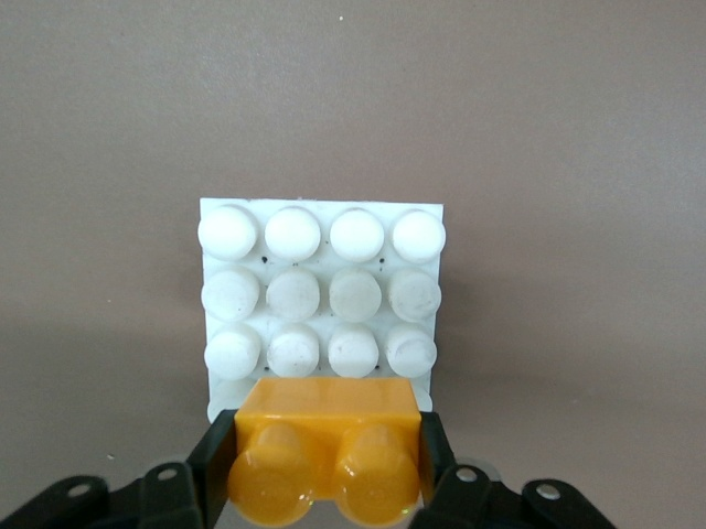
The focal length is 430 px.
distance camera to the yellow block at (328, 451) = 6 in
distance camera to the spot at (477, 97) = 9 in
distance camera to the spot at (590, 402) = 11 in
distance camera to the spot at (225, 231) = 8 in
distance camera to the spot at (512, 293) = 10 in
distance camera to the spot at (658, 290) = 10 in
